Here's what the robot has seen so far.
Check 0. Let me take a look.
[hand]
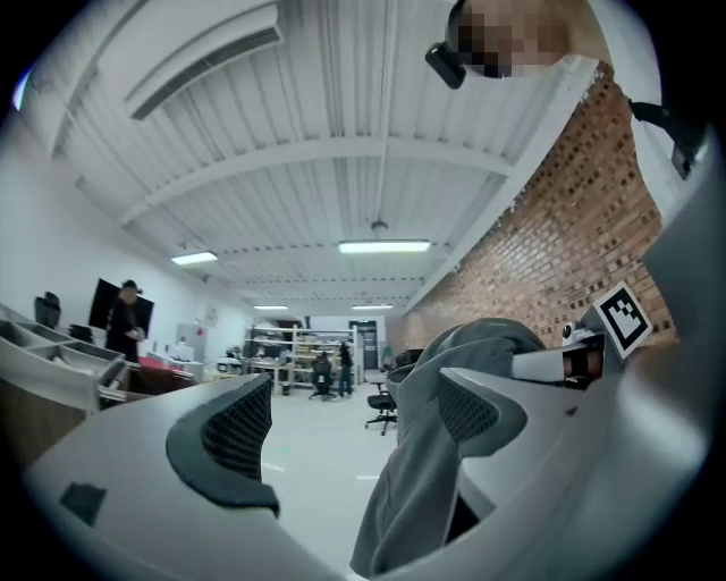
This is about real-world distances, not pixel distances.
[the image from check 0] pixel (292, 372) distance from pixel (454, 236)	17 feet
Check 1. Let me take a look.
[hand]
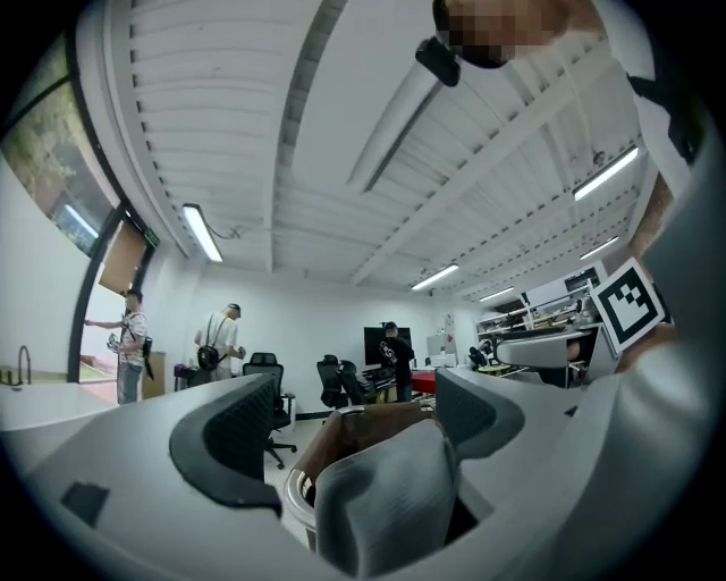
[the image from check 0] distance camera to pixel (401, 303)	17 feet
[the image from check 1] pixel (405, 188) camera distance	6 feet
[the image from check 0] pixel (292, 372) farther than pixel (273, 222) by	7 feet
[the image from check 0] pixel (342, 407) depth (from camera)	10 feet
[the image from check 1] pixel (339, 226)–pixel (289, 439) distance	10 feet
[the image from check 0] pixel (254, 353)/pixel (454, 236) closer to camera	Pixel (454, 236)
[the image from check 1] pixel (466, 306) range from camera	19 feet
